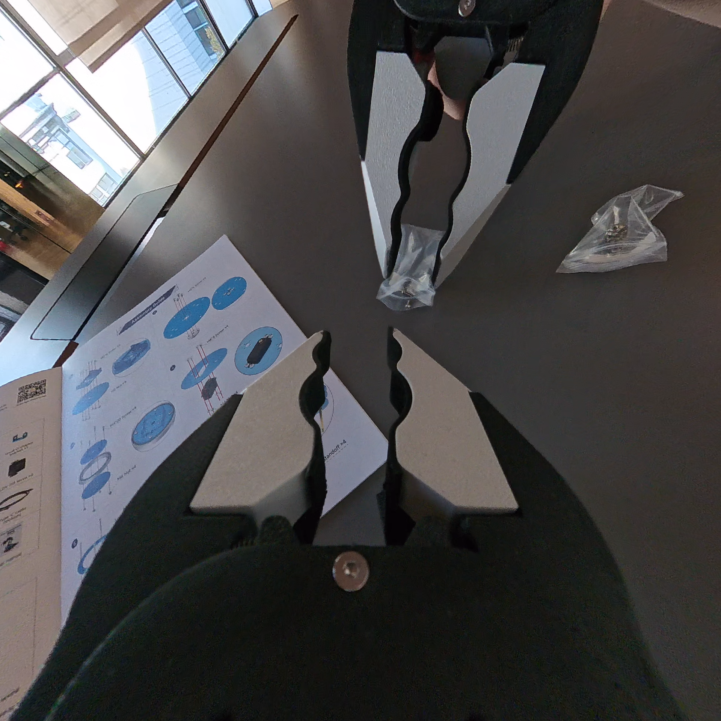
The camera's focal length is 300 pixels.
Checking: how far is the surface at (340, 165) from my camera right now, in centimeters? No need to be exact. Use a full sentence.
Answer: Relative to the camera, the surface at (340, 165) sits at a depth of 30 centimetres.
Compute the depth of the surface at (239, 332) in camera coordinates. [centimeters] No need to be exact. Use a full sentence.
Answer: The surface at (239, 332) appears at a camera distance of 24 centimetres.
Please tell me the depth of the surface at (457, 490) as seen from the camera. [centimeters] No need to be exact. Use a full sentence.
Answer: The z-distance from the camera to the surface at (457, 490) is 7 centimetres.
Looking at this photo, is the surface at (559, 171) or the surface at (98, 122) farther from where the picture was taken? Use a full sentence.
Answer: Measured from the camera, the farther of the surface at (559, 171) and the surface at (98, 122) is the surface at (98, 122).
please estimate depth for the surface at (332, 422)
[centimeters] No need to be exact. Use a full sentence.
Answer: The estimated depth of the surface at (332, 422) from the camera is 17 centimetres.
Tell me if the surface at (702, 501) is nearer to the camera than 5.2 centimetres.
Answer: No
